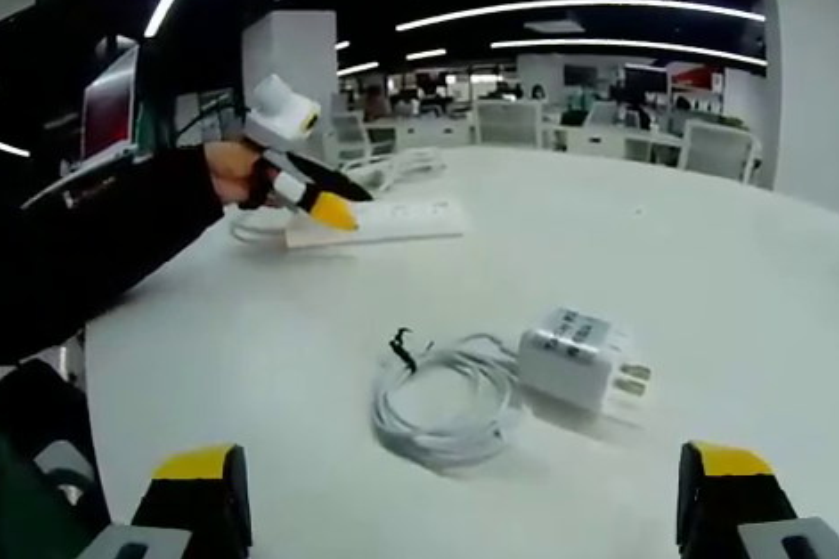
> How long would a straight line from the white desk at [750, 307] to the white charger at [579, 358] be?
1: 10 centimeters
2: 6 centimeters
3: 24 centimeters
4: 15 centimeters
3
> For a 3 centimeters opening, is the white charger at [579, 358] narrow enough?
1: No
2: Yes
1
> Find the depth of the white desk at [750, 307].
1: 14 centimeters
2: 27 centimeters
2
